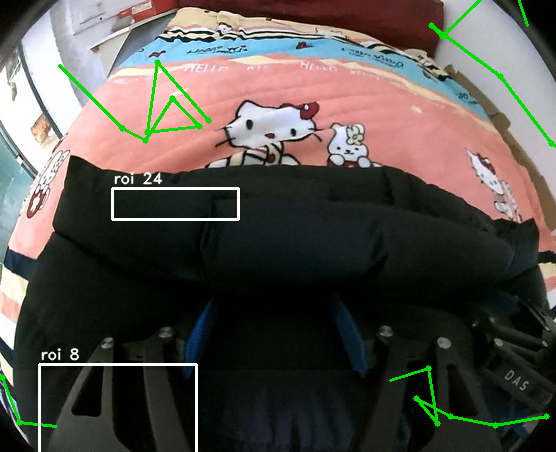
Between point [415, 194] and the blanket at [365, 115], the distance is 10 in.
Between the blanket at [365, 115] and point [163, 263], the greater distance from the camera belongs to the blanket at [365, 115].
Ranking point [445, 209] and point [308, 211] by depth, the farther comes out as point [445, 209].
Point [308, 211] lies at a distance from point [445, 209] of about 5 in.
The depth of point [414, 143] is 12 in.
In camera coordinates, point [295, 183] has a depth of 5 in.
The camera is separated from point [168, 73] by 14 in.
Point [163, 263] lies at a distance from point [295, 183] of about 4 in.
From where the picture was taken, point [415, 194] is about 5 in away.
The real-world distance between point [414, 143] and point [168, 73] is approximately 22 in.
